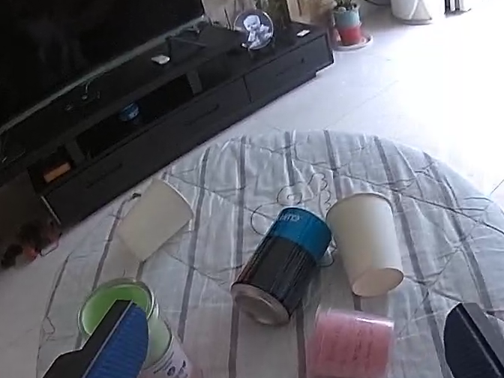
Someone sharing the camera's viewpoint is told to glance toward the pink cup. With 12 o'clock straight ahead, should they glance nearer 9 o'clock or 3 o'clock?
3 o'clock
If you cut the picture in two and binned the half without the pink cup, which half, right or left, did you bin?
left
